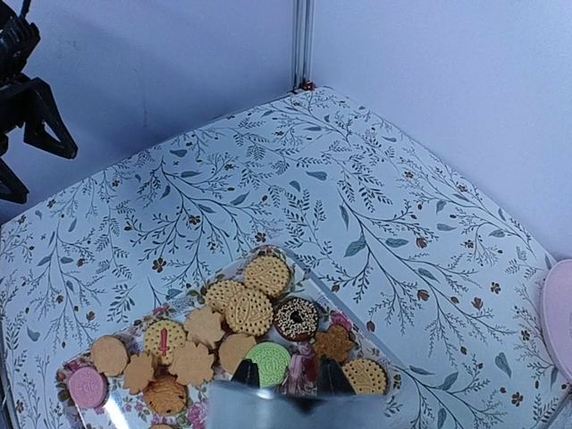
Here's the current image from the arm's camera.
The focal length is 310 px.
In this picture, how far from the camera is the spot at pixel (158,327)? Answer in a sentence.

The spot at pixel (158,327) lies at roughly 10.8 inches from the camera.

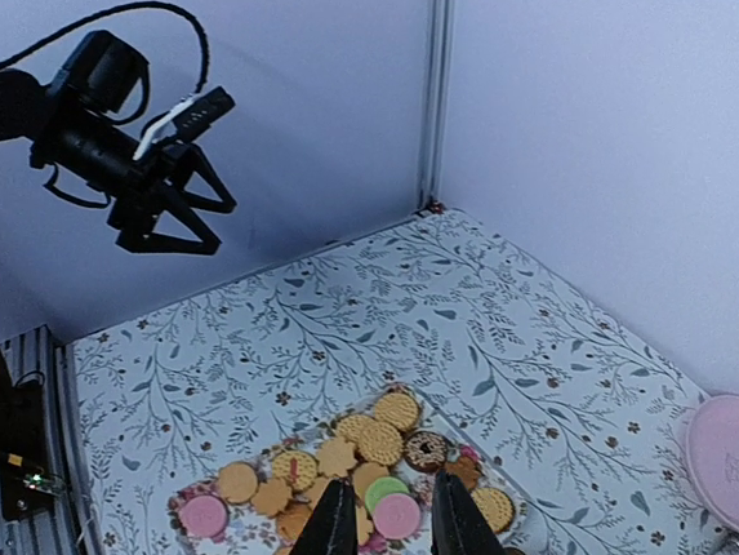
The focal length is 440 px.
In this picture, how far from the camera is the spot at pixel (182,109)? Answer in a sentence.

The spot at pixel (182,109) lies at roughly 12.9 inches from the camera.

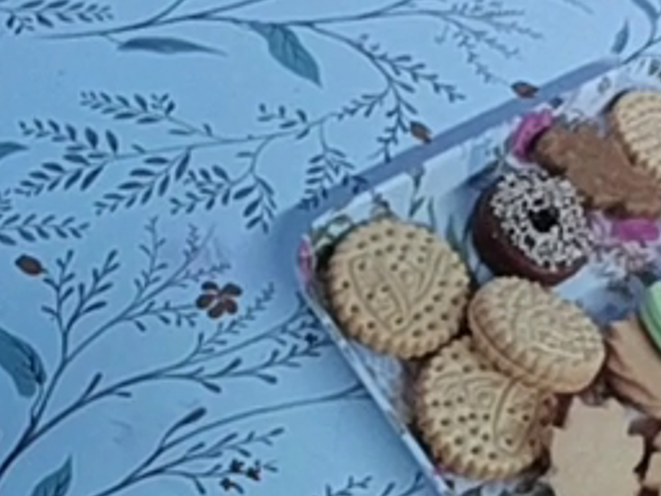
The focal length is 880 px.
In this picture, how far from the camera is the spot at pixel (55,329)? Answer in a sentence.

The spot at pixel (55,329) lies at roughly 10.6 inches from the camera.

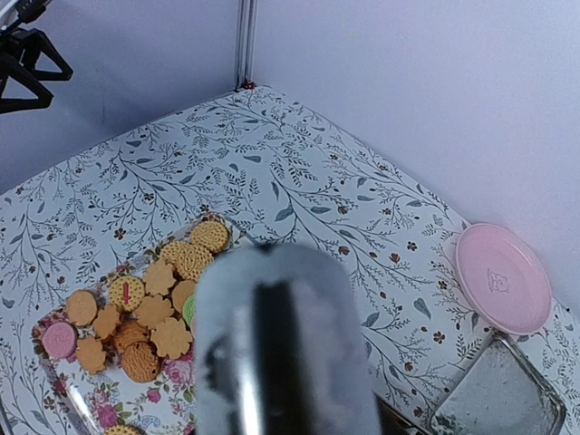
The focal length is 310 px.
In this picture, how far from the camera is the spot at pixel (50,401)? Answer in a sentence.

The spot at pixel (50,401) lies at roughly 8.6 inches from the camera.

